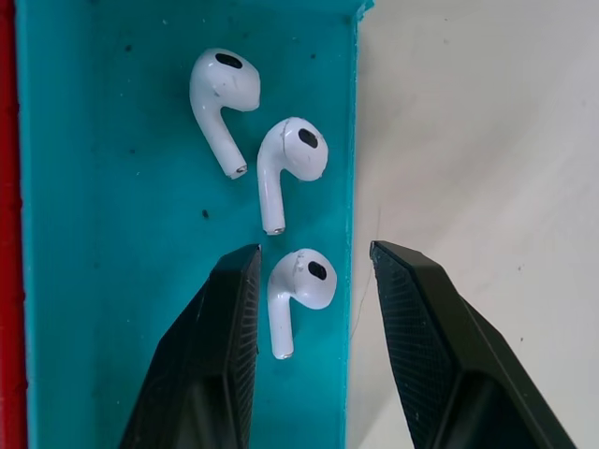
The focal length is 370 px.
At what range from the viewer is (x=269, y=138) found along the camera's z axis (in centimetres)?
11.1

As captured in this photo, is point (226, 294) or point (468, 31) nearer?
point (226, 294)

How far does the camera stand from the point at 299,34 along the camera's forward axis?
0.122 meters

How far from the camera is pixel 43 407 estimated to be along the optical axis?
0.296 feet

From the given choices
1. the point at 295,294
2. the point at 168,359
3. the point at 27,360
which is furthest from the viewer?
the point at 295,294

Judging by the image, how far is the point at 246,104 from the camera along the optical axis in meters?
0.112

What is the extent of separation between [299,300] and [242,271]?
1.61 inches

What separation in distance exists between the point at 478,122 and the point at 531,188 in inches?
1.42

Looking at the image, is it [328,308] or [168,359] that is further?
[328,308]

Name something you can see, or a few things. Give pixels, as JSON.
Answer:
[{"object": "blue tray", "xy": [112, 235]}]

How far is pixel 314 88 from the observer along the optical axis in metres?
0.125

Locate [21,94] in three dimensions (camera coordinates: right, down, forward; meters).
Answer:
(-0.062, -0.029, 0.083)

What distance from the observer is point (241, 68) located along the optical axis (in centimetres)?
10.7

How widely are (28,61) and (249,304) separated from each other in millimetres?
75

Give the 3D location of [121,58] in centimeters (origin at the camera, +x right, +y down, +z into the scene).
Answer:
(-5.3, -5.1, 11.2)

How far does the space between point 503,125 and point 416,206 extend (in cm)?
4.8

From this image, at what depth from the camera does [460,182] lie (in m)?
0.140

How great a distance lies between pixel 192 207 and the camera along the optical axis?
120 mm
